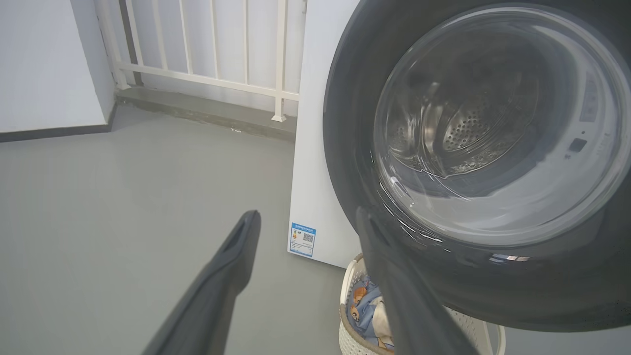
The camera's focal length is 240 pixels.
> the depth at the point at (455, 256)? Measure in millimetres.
463 mm
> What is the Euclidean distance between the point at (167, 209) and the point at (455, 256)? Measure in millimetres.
838 mm
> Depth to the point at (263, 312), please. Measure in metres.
0.557 m
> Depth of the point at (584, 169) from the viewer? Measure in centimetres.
39.4 cm
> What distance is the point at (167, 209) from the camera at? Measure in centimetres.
81.4 cm
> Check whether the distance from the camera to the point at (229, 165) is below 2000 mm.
yes
